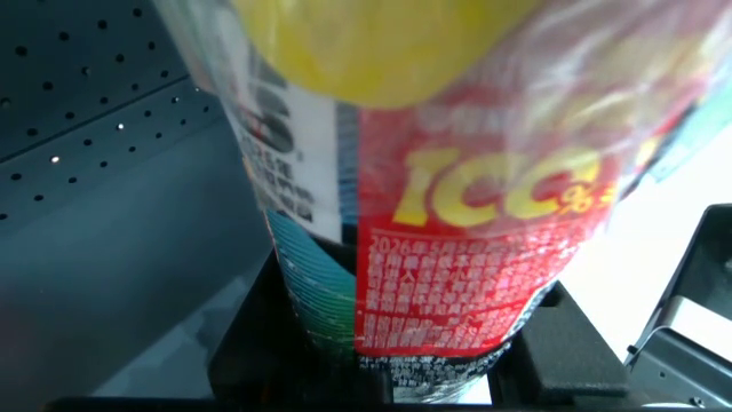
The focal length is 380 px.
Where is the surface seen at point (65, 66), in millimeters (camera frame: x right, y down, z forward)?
(-203, -97, 251)

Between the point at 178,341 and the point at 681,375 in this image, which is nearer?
the point at 178,341

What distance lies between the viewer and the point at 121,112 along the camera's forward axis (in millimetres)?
293

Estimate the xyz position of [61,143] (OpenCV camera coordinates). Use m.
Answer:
(-0.223, -0.049, 0.272)

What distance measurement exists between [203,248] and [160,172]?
8.9 cm

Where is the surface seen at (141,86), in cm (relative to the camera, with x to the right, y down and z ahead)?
(-17.8, -9.9, 29.6)

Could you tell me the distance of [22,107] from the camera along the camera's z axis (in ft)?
0.807

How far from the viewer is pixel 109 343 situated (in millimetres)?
234

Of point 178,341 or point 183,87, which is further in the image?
point 183,87

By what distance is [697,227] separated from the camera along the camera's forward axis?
44.9 cm

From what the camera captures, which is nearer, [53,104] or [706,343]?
[53,104]

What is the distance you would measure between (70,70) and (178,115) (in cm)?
8.7

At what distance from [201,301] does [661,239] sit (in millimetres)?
523

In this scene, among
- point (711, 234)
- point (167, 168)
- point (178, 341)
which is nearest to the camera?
point (178, 341)

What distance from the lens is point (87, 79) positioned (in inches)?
10.45

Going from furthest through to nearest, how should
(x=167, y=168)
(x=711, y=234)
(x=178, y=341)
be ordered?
1. (x=711, y=234)
2. (x=167, y=168)
3. (x=178, y=341)

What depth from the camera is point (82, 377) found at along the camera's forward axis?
0.221m

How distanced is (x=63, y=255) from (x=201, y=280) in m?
0.099

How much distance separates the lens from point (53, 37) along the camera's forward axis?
23.7 cm

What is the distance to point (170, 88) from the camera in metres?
0.314

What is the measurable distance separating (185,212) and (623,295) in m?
0.456

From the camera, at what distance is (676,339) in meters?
0.360

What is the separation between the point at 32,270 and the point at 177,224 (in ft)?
0.309
